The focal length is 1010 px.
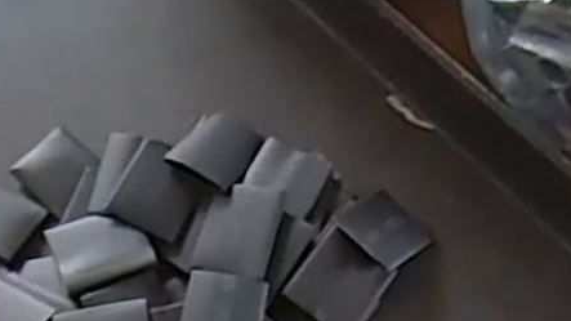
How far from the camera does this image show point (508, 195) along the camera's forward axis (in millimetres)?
358

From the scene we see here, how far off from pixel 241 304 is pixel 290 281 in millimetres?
18

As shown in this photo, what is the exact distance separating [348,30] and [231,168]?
8.0cm

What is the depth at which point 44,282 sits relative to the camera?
333 millimetres

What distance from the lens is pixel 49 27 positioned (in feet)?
1.289

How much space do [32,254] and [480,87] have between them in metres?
0.166

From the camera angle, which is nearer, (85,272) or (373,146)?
(85,272)

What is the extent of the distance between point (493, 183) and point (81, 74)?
15.9cm

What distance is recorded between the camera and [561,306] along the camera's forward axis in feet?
1.124

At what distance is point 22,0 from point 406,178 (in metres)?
0.166

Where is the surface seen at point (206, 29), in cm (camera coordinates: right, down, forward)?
(-3.1, -5.1, 39.4)

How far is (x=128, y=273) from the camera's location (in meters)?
0.330

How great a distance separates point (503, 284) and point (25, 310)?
160mm

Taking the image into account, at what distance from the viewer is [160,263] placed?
0.335 metres

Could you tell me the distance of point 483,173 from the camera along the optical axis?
14.35 inches

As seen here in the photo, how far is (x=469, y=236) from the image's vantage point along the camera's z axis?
13.93 inches

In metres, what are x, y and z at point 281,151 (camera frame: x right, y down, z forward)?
(-0.001, -0.003, 0.356)

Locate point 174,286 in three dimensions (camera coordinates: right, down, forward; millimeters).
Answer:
(-37, 42, 337)

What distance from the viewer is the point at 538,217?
1.158 feet
